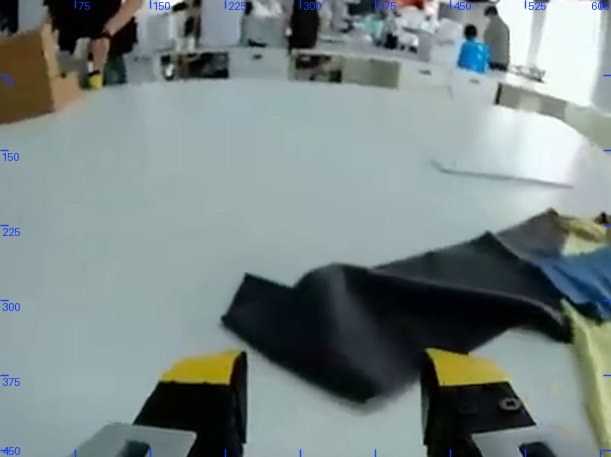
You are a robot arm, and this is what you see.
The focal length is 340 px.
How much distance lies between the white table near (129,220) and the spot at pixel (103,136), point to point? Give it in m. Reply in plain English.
Roughly 0.327 metres.
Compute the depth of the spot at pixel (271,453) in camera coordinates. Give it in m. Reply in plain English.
Approximately 0.143 metres.
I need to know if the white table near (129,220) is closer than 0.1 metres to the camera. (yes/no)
No
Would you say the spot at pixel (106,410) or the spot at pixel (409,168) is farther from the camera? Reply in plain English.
It's the spot at pixel (409,168).
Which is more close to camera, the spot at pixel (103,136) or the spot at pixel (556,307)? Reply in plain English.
The spot at pixel (556,307).
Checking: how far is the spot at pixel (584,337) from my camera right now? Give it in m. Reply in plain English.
Roughly 0.183 metres.
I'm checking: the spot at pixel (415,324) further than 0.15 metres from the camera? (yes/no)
Yes
